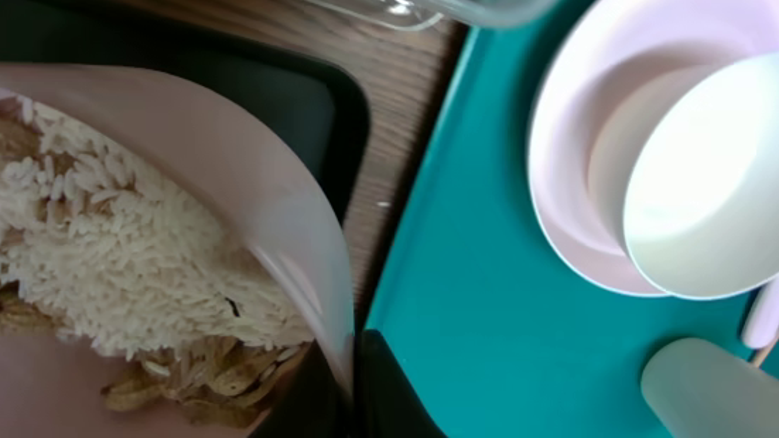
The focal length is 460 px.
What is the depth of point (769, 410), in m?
0.23
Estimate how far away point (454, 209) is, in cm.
24.7
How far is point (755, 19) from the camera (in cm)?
22.3
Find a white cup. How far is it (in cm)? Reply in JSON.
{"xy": [696, 154], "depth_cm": 24.9}
